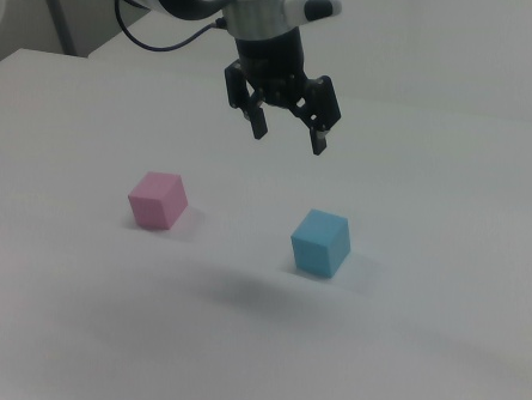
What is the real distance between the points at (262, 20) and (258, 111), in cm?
17.6
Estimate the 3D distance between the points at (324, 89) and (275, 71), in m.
0.060
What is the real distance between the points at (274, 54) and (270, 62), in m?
0.011
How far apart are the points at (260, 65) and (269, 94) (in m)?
0.064
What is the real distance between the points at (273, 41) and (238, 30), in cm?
4.1
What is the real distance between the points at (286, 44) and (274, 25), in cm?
3.3
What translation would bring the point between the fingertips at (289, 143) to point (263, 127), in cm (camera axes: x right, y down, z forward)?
-3.4, -2.0, 2.1
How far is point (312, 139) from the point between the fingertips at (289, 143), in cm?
5.3
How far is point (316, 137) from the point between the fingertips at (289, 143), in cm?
5.6
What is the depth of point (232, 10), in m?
0.771
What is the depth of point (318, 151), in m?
0.880
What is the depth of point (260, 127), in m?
0.927
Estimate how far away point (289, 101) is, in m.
0.844
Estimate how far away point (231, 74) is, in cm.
88.3
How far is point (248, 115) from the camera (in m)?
0.910
